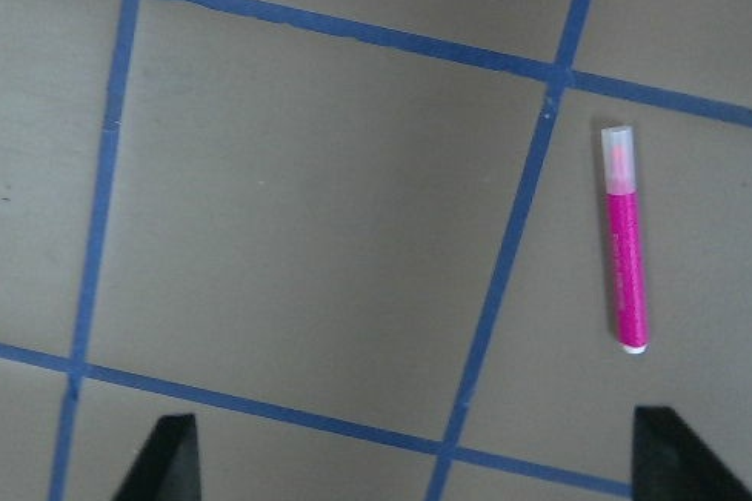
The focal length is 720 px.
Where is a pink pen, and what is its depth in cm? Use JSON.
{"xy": [617, 139], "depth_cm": 38.6}
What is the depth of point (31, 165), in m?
0.417
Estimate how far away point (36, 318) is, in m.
0.440
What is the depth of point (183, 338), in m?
0.438
